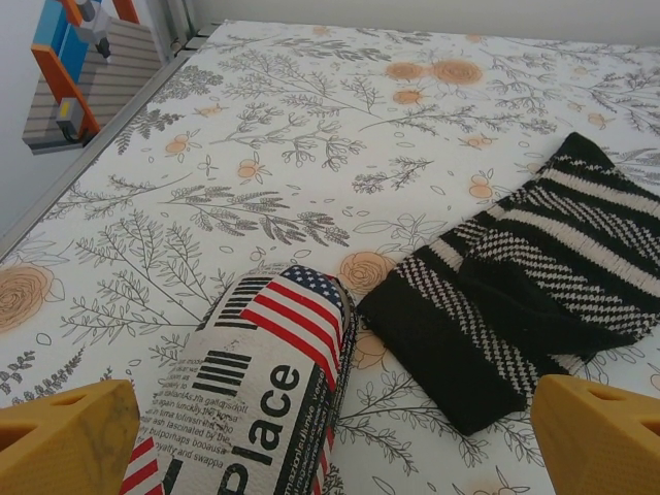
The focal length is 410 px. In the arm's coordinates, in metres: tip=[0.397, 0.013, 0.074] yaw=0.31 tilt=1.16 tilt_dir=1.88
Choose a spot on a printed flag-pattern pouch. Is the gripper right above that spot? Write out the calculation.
Printed flag-pattern pouch: pixel (258, 392)
Going straight down, the gripper lands at: (336, 464)
Gap right in the image ≈ -0.025 m
Gap up in the image ≈ 0.015 m
Image right, in the arm's axes = (cos(yaw), sin(yaw)) = (cos(0.31), sin(0.31)) = (0.952, 0.305)
Image up, in the arm's axes = (-sin(yaw), cos(yaw)) = (-0.305, 0.952)
Move = gap right × image right + gap up × image up = -0.025 × (0.952, 0.305) + 0.015 × (-0.305, 0.952) = (-0.028, 0.007) m
Target = tip + move = (0.397, 0.013) + (-0.028, 0.007) = (0.369, 0.020) m
Length of the move = √((-0.028)² + 0.007²) = 0.029 m
Lined up (within 0.02 m)? 0.029 ≥ 0.02, so no
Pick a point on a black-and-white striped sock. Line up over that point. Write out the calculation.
Black-and-white striped sock: pixel (516, 299)
Going straight down, the gripper lands at: (336, 464)
Gap right in the image ≈ 0.078 m
Gap up in the image ≈ 0.062 m
Image right, in the arm's axes = (cos(yaw), sin(yaw)) = (cos(0.31), sin(0.31)) = (0.952, 0.305)
Image up, in the arm's axes = (-sin(yaw), cos(yaw)) = (-0.305, 0.952)
Move = gap right × image right + gap up × image up = 0.078 × (0.952, 0.305) + 0.062 × (-0.305, 0.952) = (0.055, 0.083) m
Target = tip + move = (0.397, 0.013) + (0.055, 0.083) = (0.452, 0.096) m
Length of the move = √(0.055² + 0.083²) = 0.100 m
Already lined up (within 0.02 m)? 0.100 ≥ 0.02, so no
